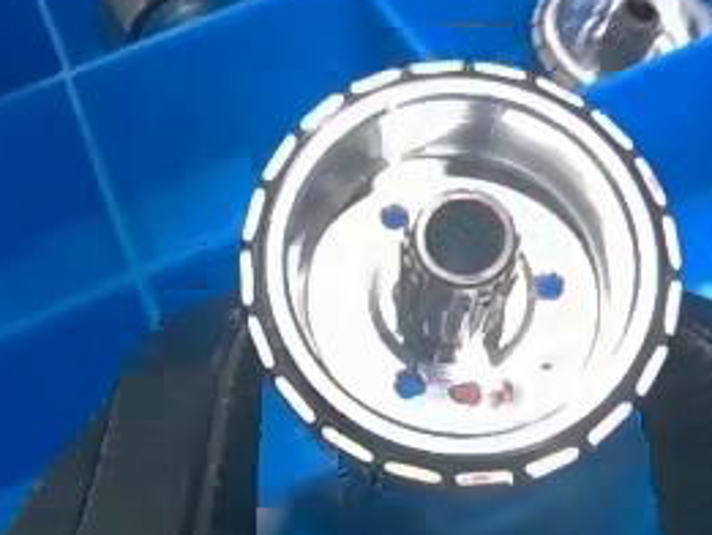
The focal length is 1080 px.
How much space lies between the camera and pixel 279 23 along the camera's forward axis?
18.7cm

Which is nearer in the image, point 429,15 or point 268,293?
point 268,293

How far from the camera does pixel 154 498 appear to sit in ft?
0.229

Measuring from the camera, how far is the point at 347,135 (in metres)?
0.097

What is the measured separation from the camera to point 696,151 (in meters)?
0.179

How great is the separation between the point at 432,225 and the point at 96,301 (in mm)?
68

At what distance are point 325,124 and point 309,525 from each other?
0.039 meters

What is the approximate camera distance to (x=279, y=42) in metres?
0.189

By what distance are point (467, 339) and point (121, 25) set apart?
0.126 meters

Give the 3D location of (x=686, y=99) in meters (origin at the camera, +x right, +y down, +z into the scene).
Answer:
(0.052, -0.027, 0.170)

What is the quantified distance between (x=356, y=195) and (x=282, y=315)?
0.014 metres

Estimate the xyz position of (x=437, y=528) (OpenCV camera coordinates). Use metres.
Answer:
(0.008, 0.026, 0.112)

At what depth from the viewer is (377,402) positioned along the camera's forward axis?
3.53 inches

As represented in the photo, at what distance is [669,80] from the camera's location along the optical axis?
165 millimetres

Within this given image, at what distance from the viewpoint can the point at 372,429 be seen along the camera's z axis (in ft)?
0.286

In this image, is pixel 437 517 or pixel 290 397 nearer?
pixel 290 397

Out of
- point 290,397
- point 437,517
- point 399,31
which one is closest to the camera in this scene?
point 290,397

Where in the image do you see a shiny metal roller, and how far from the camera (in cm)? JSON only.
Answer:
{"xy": [465, 271], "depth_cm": 8.9}
